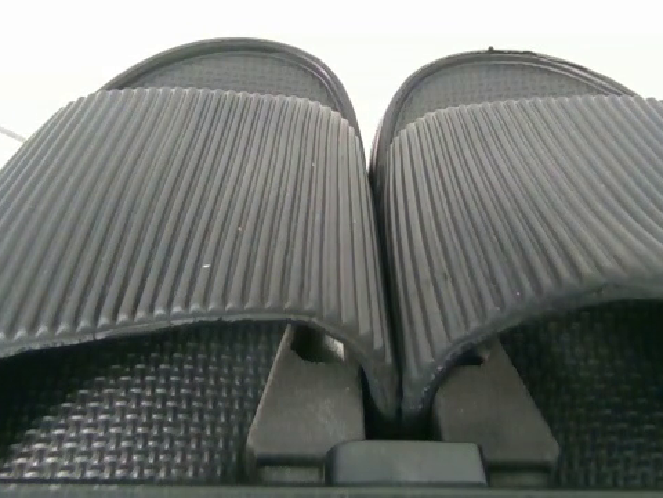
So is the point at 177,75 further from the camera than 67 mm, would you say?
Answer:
Yes
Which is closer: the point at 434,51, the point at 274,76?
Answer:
The point at 274,76
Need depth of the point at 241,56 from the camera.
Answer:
Approximately 129 mm
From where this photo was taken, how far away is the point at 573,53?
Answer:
Approximately 286 mm
